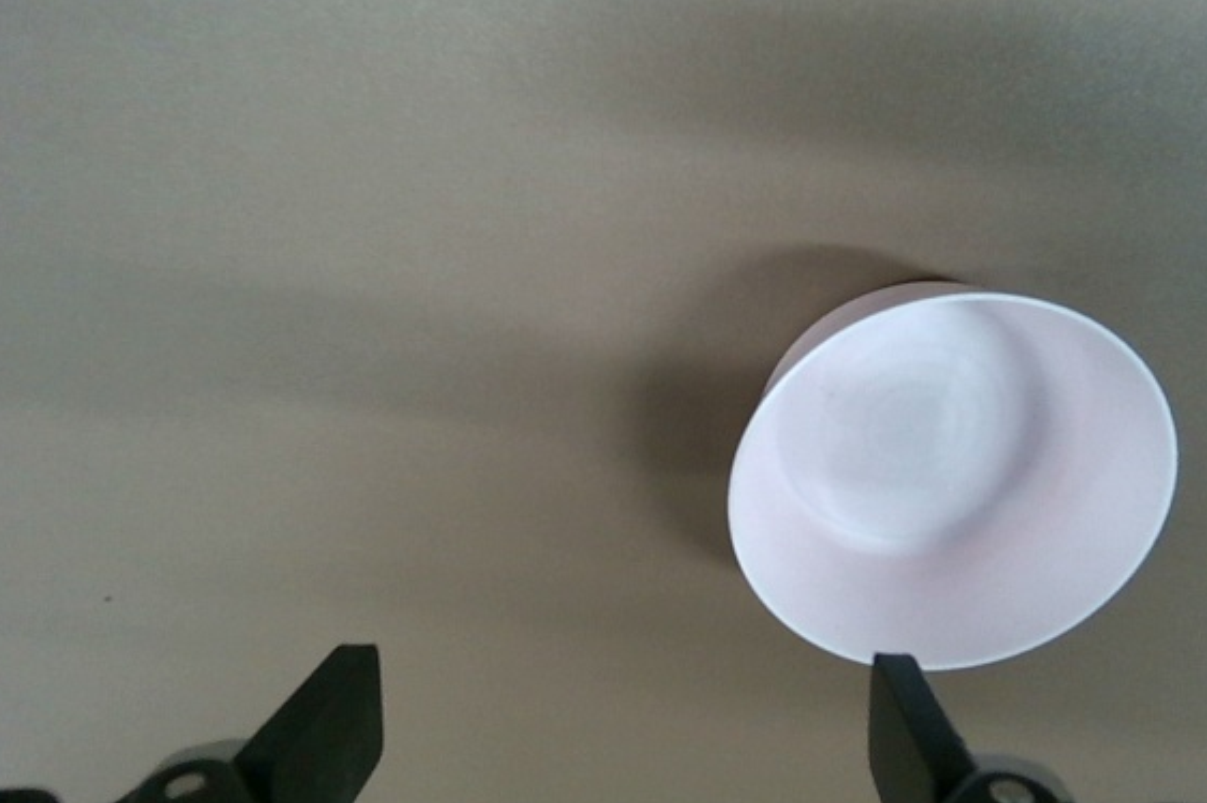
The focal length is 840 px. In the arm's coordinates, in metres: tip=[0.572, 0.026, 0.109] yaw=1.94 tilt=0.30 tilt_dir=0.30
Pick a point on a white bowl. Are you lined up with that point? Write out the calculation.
White bowl: pixel (956, 462)
Where the gripper would land: (653, 437)
Offset right in the image: about 0.100 m
Offset up in the image: about -0.010 m
Image right, in the arm's axes = (cos(yaw), sin(yaw)) = (cos(1.94), sin(1.94)) = (-0.361, 0.933)
Image up, in the arm's axes = (-sin(yaw), cos(yaw)) = (-0.933, -0.361)
Move = offset right * image right + offset up * image up = 0.100 * (-0.361, 0.933) + (-0.010) * (-0.933, -0.361) = (-0.027, 0.097) m
New position = tip + move = (0.572, 0.026) + (-0.027, 0.097) = (0.545, 0.123) m
Distance to move = sqrt((-0.027)^2 + 0.097^2) = 0.101 m
Lined up (within 0.02 m)? 0.101 >= 0.02, so no
